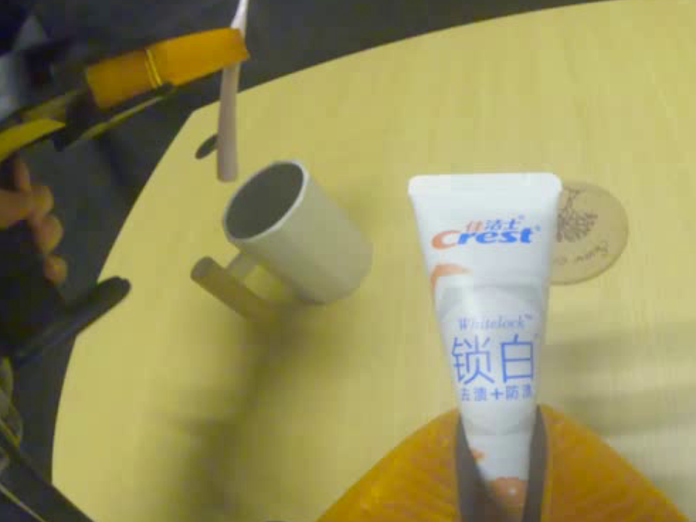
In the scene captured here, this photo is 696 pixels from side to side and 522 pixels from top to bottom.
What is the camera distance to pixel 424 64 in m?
0.561

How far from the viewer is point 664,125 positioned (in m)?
0.309

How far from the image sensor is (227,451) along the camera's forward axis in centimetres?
34.9

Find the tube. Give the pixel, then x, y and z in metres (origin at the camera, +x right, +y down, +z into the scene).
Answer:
(496,319), at (0.035, 0.016, 0.106)

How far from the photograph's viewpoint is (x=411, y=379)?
301 millimetres

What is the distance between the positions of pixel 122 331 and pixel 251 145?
0.341 metres

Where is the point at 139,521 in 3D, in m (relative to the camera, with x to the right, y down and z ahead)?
(-0.236, 0.282, 0.361)

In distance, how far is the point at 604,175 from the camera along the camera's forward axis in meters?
0.316

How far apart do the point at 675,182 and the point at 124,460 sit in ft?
1.967

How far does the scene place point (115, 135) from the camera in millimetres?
911

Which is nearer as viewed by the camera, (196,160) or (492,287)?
(492,287)

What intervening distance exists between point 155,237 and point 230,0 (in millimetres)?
457

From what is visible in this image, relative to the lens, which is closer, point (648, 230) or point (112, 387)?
point (648, 230)

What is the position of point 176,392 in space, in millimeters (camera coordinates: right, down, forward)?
(-177, 140, 423)

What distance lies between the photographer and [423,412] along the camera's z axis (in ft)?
0.927

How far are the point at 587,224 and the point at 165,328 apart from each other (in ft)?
1.444

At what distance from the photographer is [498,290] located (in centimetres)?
10.5

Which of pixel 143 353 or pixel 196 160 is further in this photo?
pixel 196 160

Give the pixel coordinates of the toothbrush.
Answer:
(228,129)

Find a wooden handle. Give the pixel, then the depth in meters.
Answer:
(236, 291), 0.366 meters
